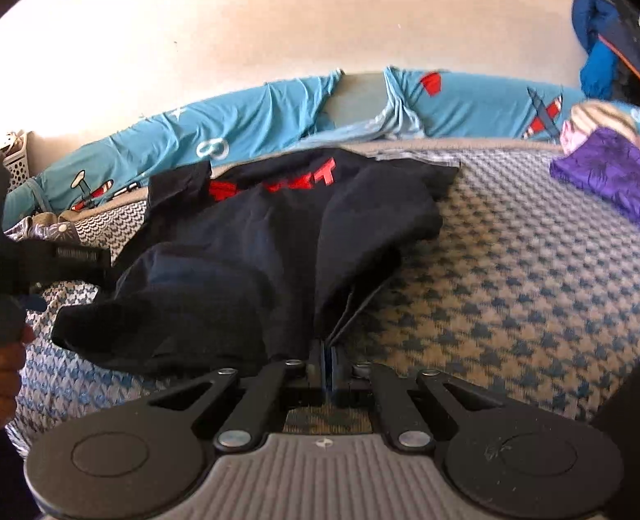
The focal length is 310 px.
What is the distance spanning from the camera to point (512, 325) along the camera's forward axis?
17.6cm

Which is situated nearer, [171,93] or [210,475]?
[210,475]

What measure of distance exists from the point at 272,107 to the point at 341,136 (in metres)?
0.149

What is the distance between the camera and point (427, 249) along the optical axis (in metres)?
0.269

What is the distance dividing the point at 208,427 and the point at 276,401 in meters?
0.019

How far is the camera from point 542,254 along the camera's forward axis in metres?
0.233

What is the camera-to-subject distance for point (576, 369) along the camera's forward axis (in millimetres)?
137

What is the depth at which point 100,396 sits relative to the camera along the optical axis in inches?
6.72

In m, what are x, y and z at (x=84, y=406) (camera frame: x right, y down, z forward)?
(-0.182, 0.109, 0.162)

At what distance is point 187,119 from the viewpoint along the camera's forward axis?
1.814 ft

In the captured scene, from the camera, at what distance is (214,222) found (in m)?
0.380

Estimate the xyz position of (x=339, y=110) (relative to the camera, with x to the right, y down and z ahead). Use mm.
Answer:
(37, -292, 547)

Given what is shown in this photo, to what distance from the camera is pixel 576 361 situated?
0.141 metres

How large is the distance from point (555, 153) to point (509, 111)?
5.45 inches

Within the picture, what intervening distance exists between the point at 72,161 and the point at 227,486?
0.874 meters

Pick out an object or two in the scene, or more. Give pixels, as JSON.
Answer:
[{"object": "purple garment", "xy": [605, 176]}]

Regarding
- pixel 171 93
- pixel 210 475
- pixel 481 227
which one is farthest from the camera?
pixel 171 93

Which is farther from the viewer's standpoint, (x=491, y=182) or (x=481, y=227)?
(x=491, y=182)
